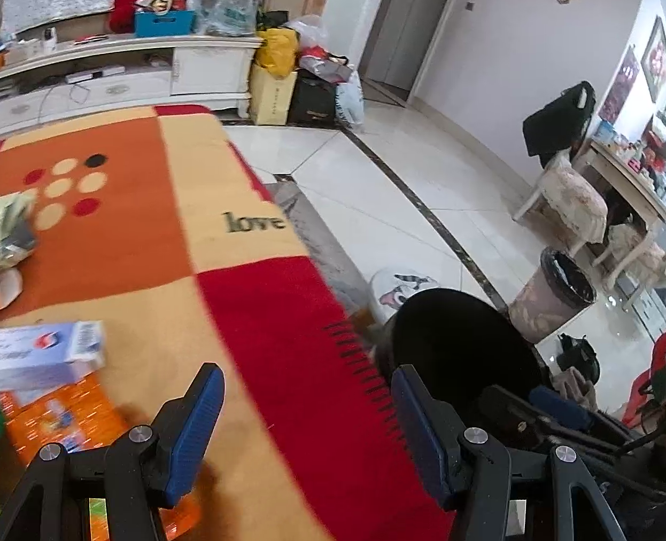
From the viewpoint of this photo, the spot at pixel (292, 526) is 135 mm away.
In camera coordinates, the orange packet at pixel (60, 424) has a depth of 118 mm.
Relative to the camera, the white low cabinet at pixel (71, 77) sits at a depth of 1023 mm.
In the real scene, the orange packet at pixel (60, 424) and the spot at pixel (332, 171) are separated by 1484 mm, point to point.
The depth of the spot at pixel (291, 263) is 271 mm.
